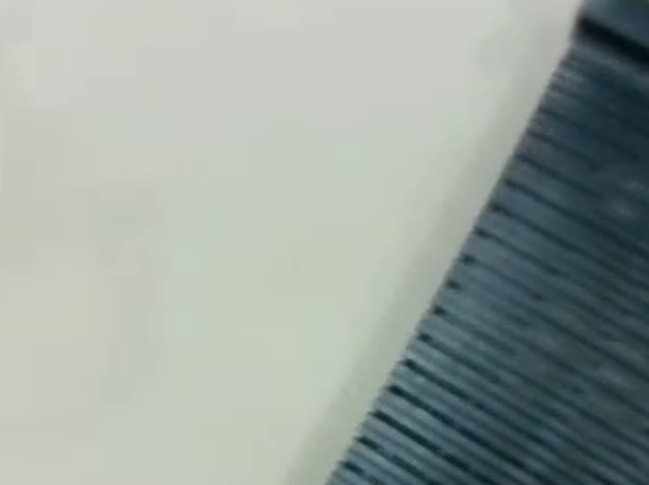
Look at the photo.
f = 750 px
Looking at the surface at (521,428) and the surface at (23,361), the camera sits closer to the surface at (521,428).
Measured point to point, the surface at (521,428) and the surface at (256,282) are 17.3 centimetres apart.
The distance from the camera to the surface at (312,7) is 47.1 centimetres.
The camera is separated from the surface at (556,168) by 38.9 centimetres.
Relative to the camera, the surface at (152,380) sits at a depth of 44.2 centimetres.
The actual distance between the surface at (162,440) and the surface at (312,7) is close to 28.9 centimetres.
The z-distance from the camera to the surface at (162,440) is 43.2 centimetres.
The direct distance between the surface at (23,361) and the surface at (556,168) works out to 35.6 centimetres.
